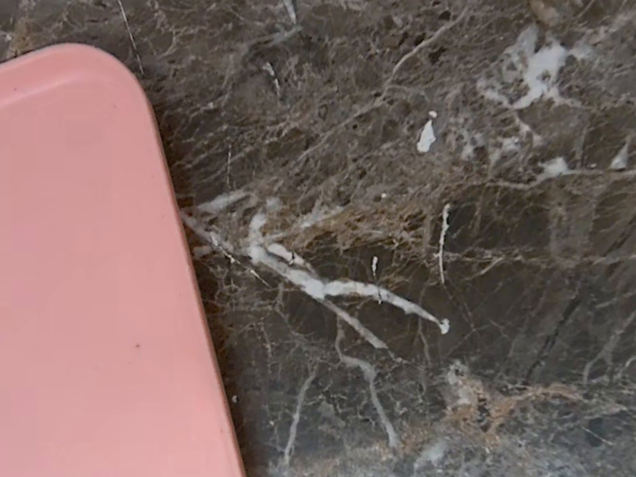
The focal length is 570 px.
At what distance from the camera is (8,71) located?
23.1 cm

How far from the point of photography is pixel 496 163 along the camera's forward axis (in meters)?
0.213

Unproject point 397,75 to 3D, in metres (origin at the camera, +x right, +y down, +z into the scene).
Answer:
(0.031, -0.057, 0.222)

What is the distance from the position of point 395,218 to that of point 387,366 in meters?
0.053

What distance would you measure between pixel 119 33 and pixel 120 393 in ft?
0.446

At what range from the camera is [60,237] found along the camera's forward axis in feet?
0.764

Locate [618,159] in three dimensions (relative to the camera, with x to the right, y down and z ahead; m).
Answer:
(0.110, -0.026, 0.206)

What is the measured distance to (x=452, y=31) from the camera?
0.725 ft

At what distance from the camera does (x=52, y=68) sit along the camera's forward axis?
0.233m

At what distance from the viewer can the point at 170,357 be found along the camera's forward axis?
8.68 inches

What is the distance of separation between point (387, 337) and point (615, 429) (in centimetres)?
8.7

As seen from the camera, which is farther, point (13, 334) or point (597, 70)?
point (13, 334)

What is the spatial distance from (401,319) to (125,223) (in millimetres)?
114

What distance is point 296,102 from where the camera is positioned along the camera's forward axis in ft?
0.746

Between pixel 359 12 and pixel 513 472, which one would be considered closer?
pixel 513 472

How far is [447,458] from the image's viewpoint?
203 millimetres

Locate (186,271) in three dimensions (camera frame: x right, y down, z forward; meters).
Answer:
(-0.048, 0.012, 0.214)

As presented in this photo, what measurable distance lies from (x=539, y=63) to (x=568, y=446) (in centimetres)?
13.2

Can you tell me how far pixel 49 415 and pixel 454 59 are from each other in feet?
0.671

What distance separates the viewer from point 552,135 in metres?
0.211
